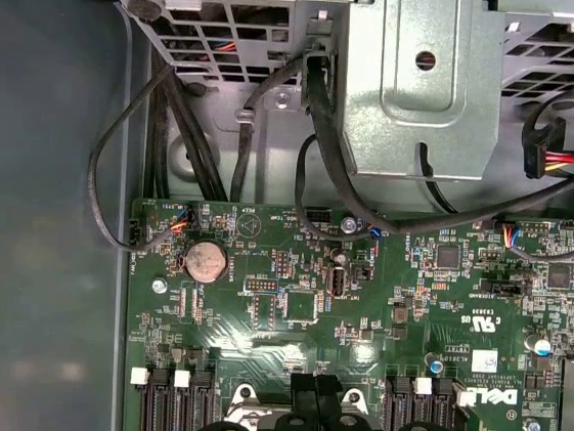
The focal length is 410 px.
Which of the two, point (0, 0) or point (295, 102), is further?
point (295, 102)

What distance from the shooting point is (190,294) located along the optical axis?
20.5 centimetres

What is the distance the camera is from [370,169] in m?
0.124

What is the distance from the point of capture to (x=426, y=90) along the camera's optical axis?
0.124 metres

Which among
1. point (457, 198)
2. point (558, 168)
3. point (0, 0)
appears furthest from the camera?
point (457, 198)

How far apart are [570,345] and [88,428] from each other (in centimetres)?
23.7

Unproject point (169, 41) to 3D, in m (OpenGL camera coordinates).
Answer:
(-0.047, 0.070, -0.162)

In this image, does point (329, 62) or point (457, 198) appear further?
point (457, 198)

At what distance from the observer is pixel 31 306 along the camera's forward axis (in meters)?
0.130

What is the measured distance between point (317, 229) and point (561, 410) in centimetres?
15.8

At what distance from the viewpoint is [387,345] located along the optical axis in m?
0.207

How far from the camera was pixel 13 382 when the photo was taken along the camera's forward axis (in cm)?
12.2

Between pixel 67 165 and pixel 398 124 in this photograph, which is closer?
pixel 398 124

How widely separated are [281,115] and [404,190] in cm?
7.8

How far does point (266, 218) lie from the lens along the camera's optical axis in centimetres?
20.6

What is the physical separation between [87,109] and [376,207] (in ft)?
0.477

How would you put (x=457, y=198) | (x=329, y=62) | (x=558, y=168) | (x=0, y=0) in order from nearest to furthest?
(x=0, y=0) < (x=329, y=62) < (x=558, y=168) < (x=457, y=198)

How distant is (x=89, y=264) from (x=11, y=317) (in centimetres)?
5.0

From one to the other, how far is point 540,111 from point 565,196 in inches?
2.31

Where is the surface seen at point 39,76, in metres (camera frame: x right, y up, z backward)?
(-0.080, 0.045, -0.130)

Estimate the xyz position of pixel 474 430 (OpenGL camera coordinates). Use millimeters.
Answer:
(95, -109, -204)

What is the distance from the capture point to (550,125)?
16.6 centimetres

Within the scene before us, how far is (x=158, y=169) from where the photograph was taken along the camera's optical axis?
0.218 metres
